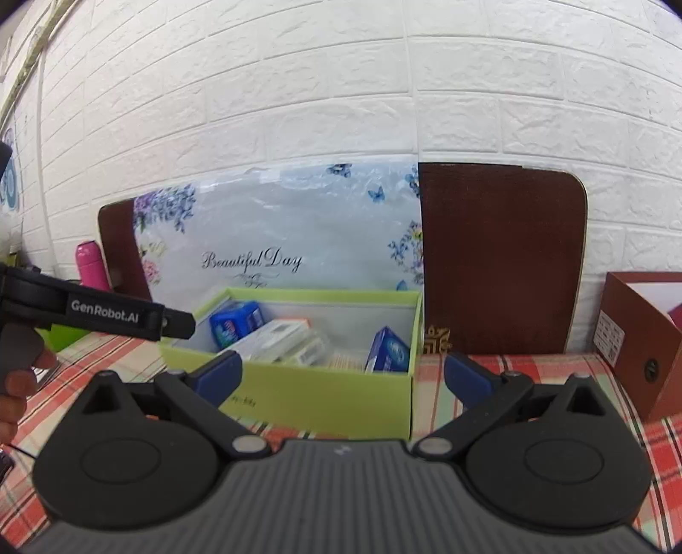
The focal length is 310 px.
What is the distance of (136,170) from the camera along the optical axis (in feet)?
1.56

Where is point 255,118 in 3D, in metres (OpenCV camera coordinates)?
(-0.119, -0.218, 0.389)

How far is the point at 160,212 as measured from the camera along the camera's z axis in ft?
1.50

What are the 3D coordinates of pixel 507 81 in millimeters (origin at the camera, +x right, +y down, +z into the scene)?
(199, -233, 289)

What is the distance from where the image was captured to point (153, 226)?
1.538 feet

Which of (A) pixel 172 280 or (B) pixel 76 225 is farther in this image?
(B) pixel 76 225

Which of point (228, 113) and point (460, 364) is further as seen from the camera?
point (228, 113)

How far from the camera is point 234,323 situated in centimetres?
38.8

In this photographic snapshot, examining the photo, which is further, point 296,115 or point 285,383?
point 296,115

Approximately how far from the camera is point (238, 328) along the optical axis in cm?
38.9

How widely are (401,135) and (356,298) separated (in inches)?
8.19

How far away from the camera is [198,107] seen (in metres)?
0.40

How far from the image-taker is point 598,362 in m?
0.30

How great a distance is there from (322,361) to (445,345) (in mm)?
162

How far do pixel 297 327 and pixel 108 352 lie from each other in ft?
1.27

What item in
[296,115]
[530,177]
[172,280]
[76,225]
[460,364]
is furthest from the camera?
[76,225]

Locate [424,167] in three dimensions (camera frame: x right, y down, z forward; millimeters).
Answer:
(94, -123, 337)

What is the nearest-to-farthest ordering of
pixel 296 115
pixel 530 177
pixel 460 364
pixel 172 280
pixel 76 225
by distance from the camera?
pixel 460 364, pixel 530 177, pixel 296 115, pixel 172 280, pixel 76 225

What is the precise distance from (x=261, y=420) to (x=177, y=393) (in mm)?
266

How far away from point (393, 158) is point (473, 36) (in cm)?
19.7

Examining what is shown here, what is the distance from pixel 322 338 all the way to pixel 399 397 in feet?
0.64

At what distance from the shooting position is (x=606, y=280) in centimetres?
31.1

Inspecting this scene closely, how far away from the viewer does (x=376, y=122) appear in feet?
1.16
